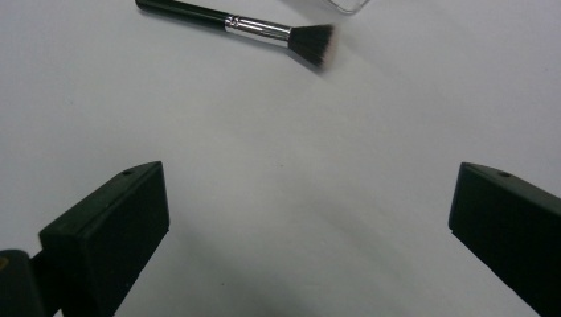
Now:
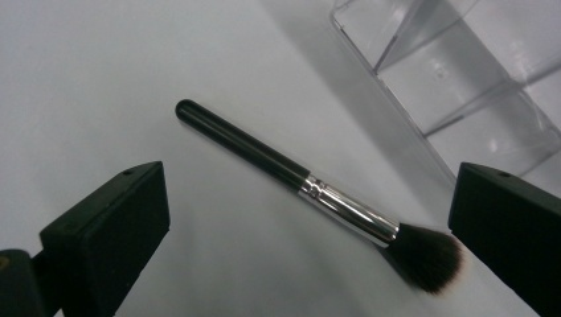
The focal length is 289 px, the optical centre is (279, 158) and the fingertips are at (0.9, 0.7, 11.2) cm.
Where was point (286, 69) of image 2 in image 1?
out of view
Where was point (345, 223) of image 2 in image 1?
[259, 38]
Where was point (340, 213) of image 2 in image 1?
[253, 31]
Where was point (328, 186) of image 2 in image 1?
[241, 19]
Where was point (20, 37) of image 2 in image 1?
out of view
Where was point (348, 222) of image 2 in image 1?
[259, 36]
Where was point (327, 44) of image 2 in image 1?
out of view
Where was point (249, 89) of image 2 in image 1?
out of view
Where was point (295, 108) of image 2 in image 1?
out of view
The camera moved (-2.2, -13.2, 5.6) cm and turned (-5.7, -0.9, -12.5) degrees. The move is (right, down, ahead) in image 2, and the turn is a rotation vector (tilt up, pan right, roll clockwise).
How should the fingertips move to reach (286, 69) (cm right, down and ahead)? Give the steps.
Same point in image 1: out of view, so can't triangulate
Depth by eye ≈ 15.3 cm
Right of the camera = (x - centre x) × depth / focal length = (286 - 279) × 15.3 / 289 = 0.4 cm
Down from the camera = (y - centre y) × depth / focal length = (69 - 158) × 15.3 / 289 = -4.7 cm
Offset = (right, down, depth) - fingertips = (0.4, -4.7, 15.3) - (0.9, 0.7, 11.2) = (-0.5, -5.4, 4.1) cm
Is that point where the fingertips would close? no
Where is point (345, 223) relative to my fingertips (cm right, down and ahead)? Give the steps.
Same point in image 1: (259, 38)
Lens distortion: small
Corrected for the turn = (259, 38) rotated by (5.7, 0.9, 12.5) degrees = (294, 2)
Parallax in y = 2 - 223 = -221 px
Pixels from centre = 2 - 158 = -156 px
Depth = (focal length × move down - pixels from centre × move ahead) / parallax = (289 × (-13.2) - (-156) × 5.6) / (-221) = (-3814.8 - (-873.6)) / (-221) = -2941.2 / (-221) = 13.3 cm
Right of the camera = (x - centre x) × depth / focal length = (345 - 279) × 13.3 / 289 = 3.0 cm
Down from the camera = (y - centre y) × depth / focal length = (223 - 158) × 13.3 / 289 = 3.0 cm
Offset = (right, down, depth) - fingertips = (3.0, 3.0, 13.3) - (0.9, 0.7, 11.2) = (2.1, 2.3, 2.1) cm
Is that point where the fingertips would close? no
